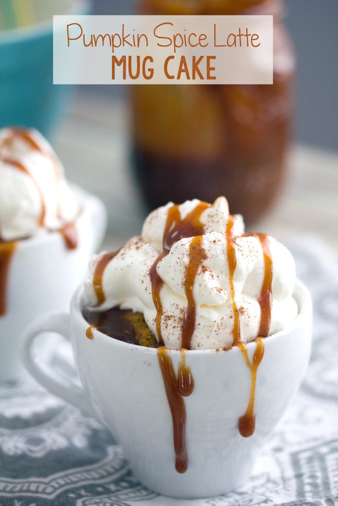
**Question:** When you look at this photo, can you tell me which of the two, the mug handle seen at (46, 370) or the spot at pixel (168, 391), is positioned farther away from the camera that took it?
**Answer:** The mug handle seen at (46, 370)

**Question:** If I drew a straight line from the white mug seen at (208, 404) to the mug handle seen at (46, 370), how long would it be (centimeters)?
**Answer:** 8.6 centimeters

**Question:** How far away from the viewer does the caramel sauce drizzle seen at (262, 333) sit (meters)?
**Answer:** 0.372 meters

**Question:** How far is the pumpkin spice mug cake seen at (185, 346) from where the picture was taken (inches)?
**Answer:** 14.4 inches

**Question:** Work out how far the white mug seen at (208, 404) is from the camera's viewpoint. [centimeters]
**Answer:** 37.0 centimeters

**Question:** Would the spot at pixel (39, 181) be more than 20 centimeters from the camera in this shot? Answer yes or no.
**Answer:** Yes

